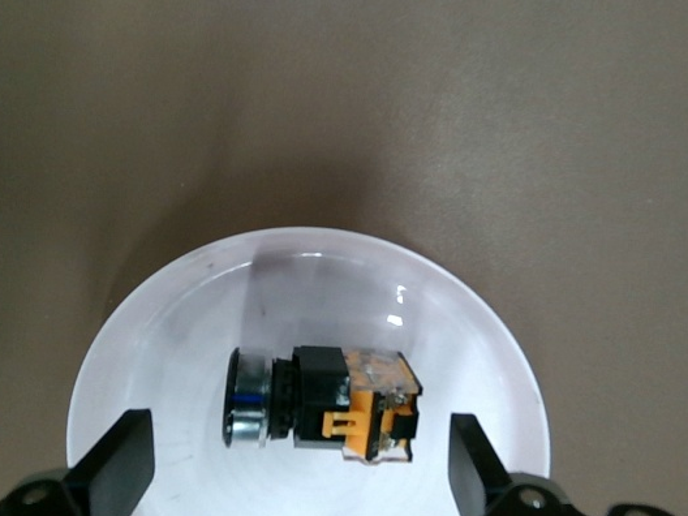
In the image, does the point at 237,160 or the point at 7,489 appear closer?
the point at 237,160

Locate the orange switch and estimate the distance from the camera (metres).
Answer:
[326, 403], 0.170 metres

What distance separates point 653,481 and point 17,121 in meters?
0.295

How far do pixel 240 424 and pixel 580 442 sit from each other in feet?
0.461

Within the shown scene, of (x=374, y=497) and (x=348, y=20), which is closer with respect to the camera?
(x=348, y=20)

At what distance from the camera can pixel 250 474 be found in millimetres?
212

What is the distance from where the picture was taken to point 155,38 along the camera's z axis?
0.183 meters

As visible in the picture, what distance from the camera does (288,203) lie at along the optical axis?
0.194 metres

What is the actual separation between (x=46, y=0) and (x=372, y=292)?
163 mm

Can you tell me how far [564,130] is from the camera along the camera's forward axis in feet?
0.615

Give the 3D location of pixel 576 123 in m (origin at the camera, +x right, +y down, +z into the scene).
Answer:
(0.087, -0.051, 0.187)

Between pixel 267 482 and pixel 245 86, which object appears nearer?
pixel 245 86

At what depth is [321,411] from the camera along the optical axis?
170 mm

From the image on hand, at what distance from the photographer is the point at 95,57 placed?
0.607 ft

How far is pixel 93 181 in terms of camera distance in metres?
0.194

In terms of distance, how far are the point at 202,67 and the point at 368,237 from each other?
0.089 meters

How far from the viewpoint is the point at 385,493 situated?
212 mm

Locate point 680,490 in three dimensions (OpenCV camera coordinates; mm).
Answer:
(141, 97, 214)
